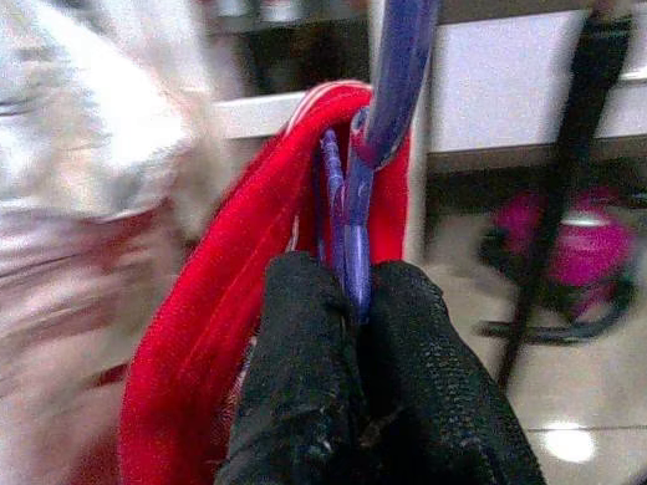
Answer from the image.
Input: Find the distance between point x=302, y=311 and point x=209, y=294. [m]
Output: 0.053 m
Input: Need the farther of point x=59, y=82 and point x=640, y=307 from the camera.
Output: point x=640, y=307
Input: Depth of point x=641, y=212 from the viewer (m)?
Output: 0.974 m
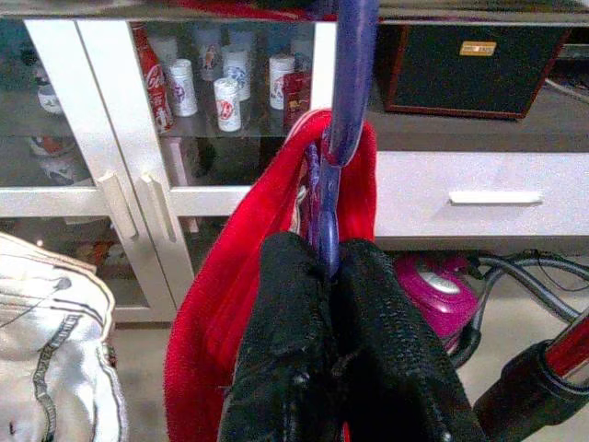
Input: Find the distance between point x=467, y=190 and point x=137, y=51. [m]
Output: 0.573 m
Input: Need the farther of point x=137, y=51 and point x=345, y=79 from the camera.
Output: point x=137, y=51
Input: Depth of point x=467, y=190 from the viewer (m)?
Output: 0.663 m
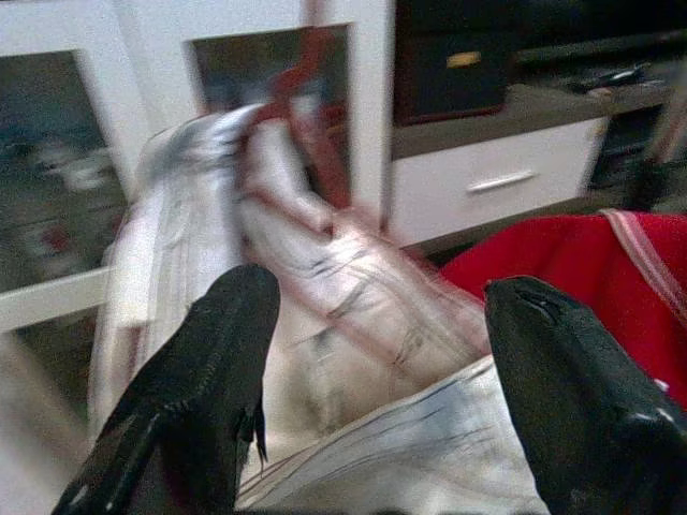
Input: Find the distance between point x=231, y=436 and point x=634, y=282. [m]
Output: 0.293 m
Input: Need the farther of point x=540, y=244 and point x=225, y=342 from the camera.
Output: point x=540, y=244
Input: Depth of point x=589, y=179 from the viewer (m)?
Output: 1.056 m
